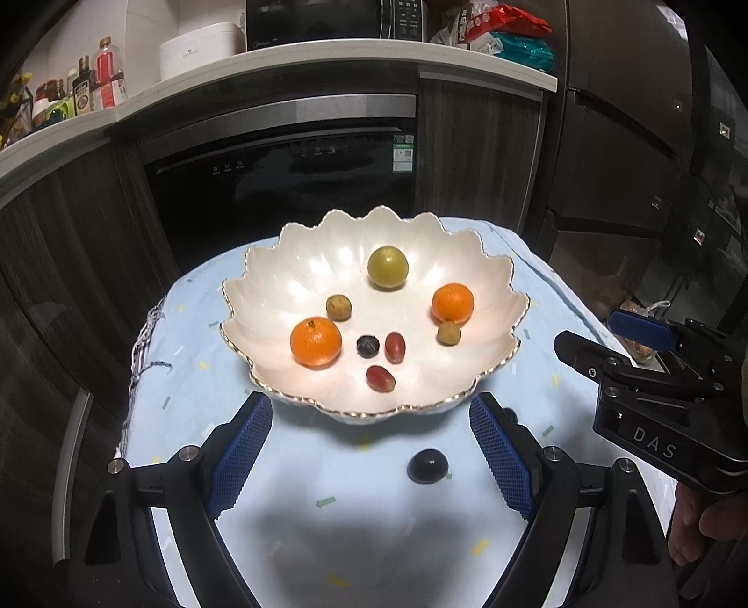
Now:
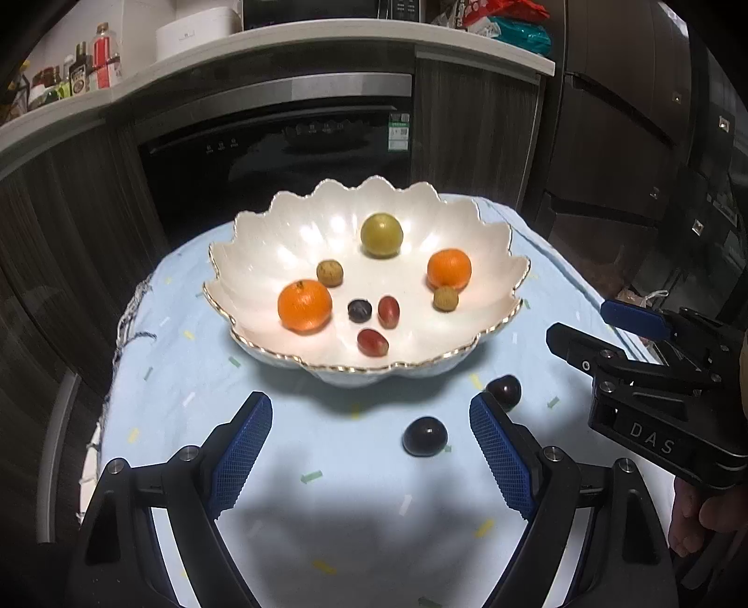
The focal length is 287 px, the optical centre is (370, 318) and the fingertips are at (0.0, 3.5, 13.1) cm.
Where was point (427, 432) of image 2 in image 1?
[430, 463]
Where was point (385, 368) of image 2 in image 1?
[392, 411]
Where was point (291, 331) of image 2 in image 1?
[304, 366]
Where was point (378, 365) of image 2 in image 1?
[386, 404]
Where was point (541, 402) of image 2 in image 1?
[537, 430]
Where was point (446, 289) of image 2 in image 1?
[450, 325]
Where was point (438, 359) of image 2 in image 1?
[440, 403]
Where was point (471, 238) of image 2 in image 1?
[474, 271]
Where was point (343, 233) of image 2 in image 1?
[350, 264]
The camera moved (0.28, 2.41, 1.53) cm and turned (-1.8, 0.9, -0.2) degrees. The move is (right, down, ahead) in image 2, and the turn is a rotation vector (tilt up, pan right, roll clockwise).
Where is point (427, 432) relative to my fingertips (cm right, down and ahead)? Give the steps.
Match in image 1: (430, 463)
Lens distortion: too large to triangulate
Estimated depth ≈ 16.3 cm
Right of the camera ≈ 3.5 cm
Down from the camera ≈ 7.0 cm
Offset = (right, down, depth) − fingertips = (3.5, 7.0, 16.3) − (0.0, 3.5, 13.1) = (3.5, 3.5, 3.2) cm
If I closed now, would that point be between the fingertips? no
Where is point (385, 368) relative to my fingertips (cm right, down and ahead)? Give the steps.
Match in image 1: (392, 411)
Lens distortion: too large to triangulate
Estimated depth ≈ 15.5 cm
Right of the camera = (x − centre x) × depth ÷ focal length = (385 − 370) × 15.5 ÷ 287 = 0.8 cm
Down from the camera = (y − centre y) × depth ÷ focal length = (368 − 318) × 15.5 ÷ 287 = 2.7 cm
Offset = (right, down, depth) − fingertips = (0.8, 2.7, 15.5) − (0.0, 3.5, 13.1) = (0.8, -0.8, 2.4) cm
If I closed now, would that point be between the fingertips? no
